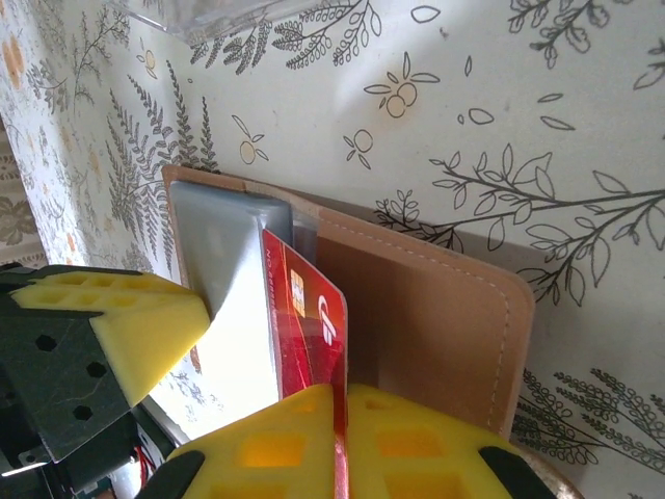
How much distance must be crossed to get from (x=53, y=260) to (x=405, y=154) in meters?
0.550

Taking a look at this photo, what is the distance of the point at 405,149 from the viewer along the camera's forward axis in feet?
0.305

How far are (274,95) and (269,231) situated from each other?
40 millimetres

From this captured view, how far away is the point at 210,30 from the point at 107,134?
0.134m

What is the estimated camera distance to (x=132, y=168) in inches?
8.59

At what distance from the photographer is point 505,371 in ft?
0.270

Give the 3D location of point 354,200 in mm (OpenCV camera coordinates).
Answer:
(5, -13, 109)

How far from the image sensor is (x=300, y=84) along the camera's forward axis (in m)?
0.111

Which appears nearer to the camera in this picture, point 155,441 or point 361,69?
point 361,69

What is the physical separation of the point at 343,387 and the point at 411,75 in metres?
0.068

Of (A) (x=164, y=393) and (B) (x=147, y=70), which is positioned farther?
(A) (x=164, y=393)

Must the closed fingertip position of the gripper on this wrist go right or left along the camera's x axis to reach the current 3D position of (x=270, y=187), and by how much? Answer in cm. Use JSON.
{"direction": "left", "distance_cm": 2.2}

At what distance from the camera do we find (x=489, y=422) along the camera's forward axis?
9.0 centimetres

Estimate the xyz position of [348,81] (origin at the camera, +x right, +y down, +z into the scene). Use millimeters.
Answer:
(3, -41, 99)

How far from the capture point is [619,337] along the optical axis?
7.2cm

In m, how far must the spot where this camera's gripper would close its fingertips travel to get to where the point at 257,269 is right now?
0.052

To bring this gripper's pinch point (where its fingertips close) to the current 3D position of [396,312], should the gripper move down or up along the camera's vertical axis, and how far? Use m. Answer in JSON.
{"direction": "up", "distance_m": 0.020}

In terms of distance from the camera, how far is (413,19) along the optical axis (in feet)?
0.271

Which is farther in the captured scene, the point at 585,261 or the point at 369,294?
the point at 369,294

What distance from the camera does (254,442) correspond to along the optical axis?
0.226 feet

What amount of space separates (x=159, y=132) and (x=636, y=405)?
0.191 metres

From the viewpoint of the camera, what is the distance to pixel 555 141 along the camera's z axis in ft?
0.232

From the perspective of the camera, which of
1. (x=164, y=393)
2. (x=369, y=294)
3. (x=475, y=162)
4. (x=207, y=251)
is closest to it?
(x=475, y=162)

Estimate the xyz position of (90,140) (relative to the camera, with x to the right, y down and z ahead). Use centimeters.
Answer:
(-15.6, -6.9, 25.6)

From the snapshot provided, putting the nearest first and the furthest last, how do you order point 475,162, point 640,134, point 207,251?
point 640,134
point 475,162
point 207,251

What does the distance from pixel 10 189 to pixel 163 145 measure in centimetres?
50.7

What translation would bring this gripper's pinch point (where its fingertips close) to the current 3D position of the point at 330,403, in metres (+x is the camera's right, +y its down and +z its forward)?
(-0.002, -0.005, -0.014)
